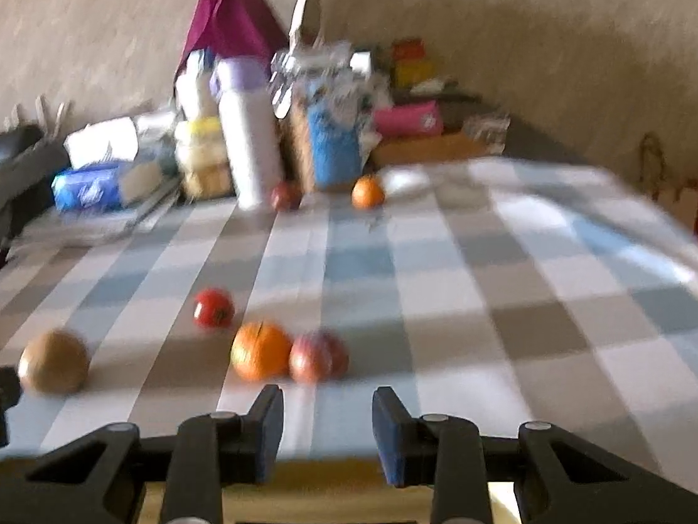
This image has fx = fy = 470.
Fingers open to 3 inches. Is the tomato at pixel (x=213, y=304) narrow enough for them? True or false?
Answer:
true
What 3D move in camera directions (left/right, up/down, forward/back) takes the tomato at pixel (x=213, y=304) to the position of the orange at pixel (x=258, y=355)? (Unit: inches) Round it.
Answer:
right 2 inches, down 1 inch, back 2 inches
